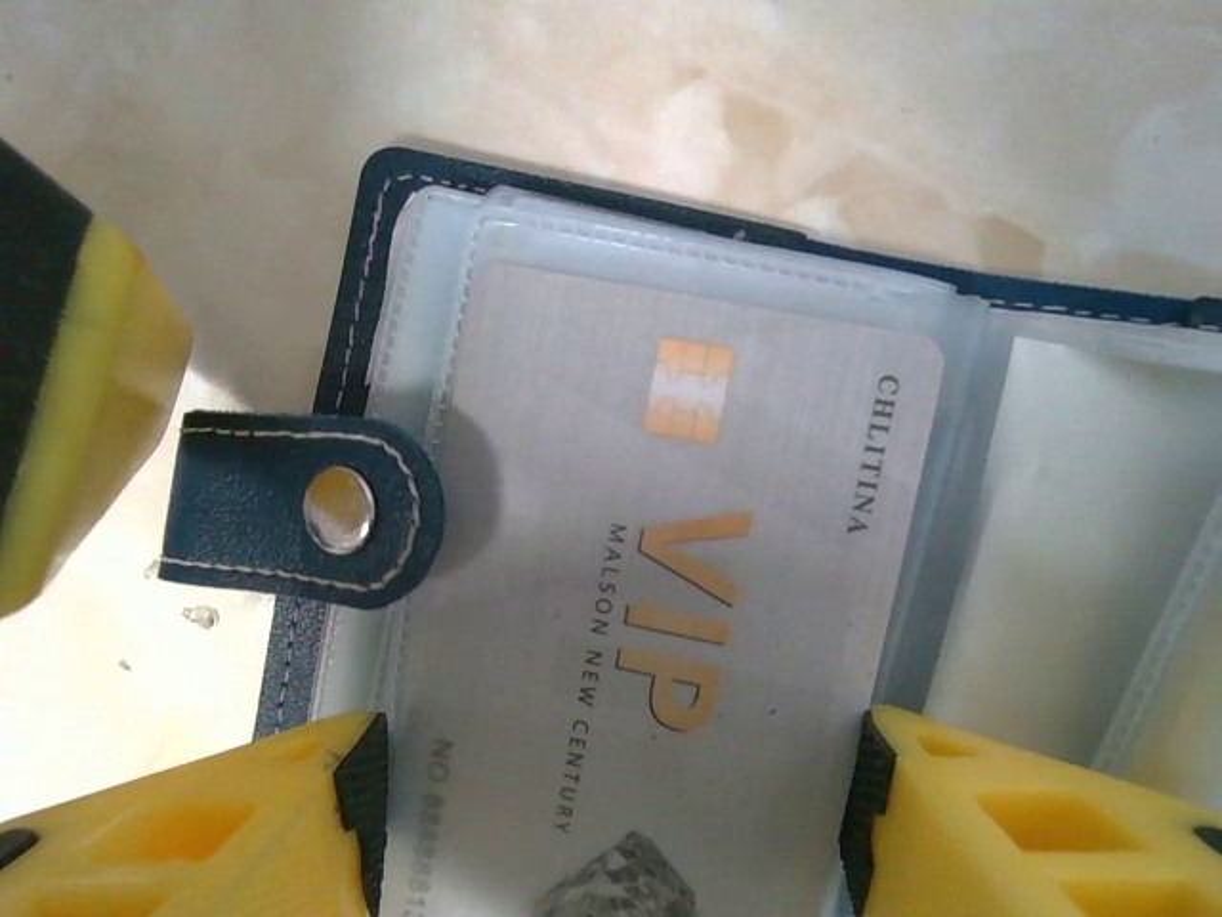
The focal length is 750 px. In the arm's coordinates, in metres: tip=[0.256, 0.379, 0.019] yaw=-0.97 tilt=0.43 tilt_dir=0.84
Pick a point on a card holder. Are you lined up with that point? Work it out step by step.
Card holder: at (375, 249)
Spot straight below the gripper: (616, 750)
Error right in the picture ≈ -0.032 m
Error up in the picture ≈ 0.063 m
Picture right, in the arm's axes = (cos(yaw), sin(yaw)) = (cos(-0.97), sin(-0.97)) = (0.565, -0.825)
Picture up, in the arm's axes = (-sin(yaw), cos(yaw)) = (0.825, 0.565)
Move = error right × picture right + error up × picture up = -0.032 × (0.565, -0.825) + 0.063 × (0.825, 0.565) = (0.034, 0.062) m
New position = tip + move = (0.256, 0.379) + (0.034, 0.062) = (0.290, 0.441) m
Length of the move = √(0.034² + 0.062²) = 0.071 m
Lined up (within 0.02 m)? 0.071 ≥ 0.02, so no
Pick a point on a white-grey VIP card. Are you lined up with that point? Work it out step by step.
White-grey VIP card: at (705, 574)
Spot straight below the gripper: (616, 750)
Error right in the picture ≈ 0.011 m
Error up in the picture ≈ 0.023 m
Picture right, in the arm's axes = (cos(yaw), sin(yaw)) = (cos(-0.97), sin(-0.97)) = (0.565, -0.825)
Picture up, in the arm's axes = (-sin(yaw), cos(yaw)) = (0.825, 0.565)
Move = error right × picture right + error up × picture up = 0.011 × (0.565, -0.825) + 0.023 × (0.825, 0.565) = (0.025, 0.004) m
New position = tip + move = (0.256, 0.379) + (0.025, 0.004) = (0.281, 0.383) m
Length of the move = √(0.025² + 0.004²) = 0.025 m
Lined up (within 0.02 m)? 0.025 ≥ 0.02, so no
